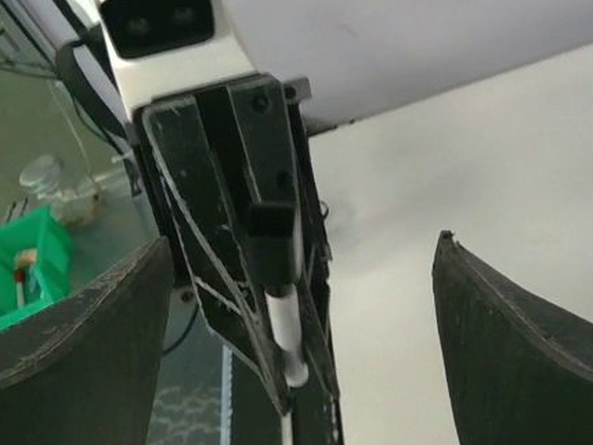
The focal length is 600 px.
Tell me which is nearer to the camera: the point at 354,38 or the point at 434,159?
the point at 434,159

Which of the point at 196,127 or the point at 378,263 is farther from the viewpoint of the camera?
the point at 378,263

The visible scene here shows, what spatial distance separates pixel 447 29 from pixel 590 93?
0.759 ft

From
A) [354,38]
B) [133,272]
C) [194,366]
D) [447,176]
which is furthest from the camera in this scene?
[354,38]

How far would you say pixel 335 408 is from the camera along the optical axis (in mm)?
632

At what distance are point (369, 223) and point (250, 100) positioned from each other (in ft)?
1.845

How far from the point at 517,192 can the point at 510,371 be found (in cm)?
67.3

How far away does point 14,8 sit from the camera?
31.72 inches

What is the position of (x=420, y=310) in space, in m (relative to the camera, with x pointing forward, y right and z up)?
(0.669, 0.139, -0.097)

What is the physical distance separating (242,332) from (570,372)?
17.9 cm

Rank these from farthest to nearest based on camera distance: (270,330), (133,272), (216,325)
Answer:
(216,325), (270,330), (133,272)

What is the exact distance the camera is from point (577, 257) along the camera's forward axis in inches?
25.06

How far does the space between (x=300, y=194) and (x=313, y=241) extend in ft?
0.073

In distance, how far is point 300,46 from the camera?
89.6cm

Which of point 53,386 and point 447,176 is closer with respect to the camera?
point 53,386

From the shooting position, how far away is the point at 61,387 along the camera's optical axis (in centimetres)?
8.2

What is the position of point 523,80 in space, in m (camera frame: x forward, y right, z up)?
(0.840, 0.327, 0.205)

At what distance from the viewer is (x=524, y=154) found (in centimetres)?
75.5

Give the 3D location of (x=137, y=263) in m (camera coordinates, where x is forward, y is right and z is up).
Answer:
(0.123, -0.032, -0.008)

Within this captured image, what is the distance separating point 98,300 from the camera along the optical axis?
10.3 cm

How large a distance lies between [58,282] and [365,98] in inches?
21.65

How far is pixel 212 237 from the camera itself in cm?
22.5

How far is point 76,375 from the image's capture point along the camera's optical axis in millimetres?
87
